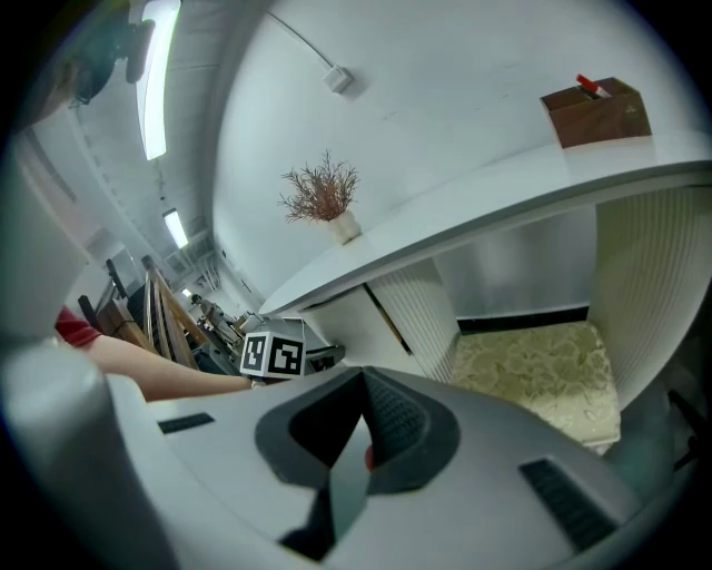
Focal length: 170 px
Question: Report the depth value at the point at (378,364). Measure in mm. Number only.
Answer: 369

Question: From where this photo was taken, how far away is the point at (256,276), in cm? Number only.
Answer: 238.5

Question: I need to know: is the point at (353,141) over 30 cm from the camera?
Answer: Yep

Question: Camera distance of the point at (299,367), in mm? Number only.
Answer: 236

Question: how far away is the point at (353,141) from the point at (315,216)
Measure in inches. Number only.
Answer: 16.8

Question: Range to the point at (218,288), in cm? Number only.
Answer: 434.6

